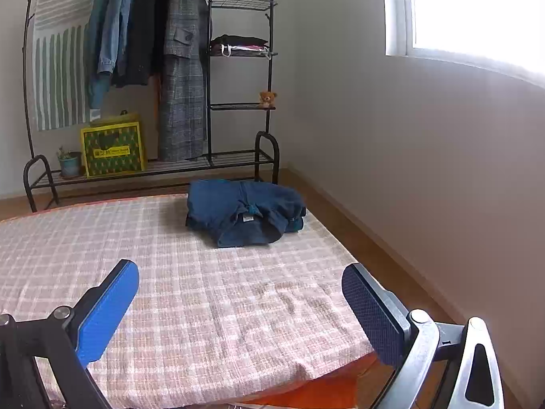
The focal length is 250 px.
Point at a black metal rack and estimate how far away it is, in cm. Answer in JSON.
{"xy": [237, 3], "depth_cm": 111.8}
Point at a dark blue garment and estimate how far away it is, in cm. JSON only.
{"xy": [237, 212], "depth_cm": 58.2}
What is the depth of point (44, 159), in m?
1.132
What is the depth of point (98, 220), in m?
0.625
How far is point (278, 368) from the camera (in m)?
0.294
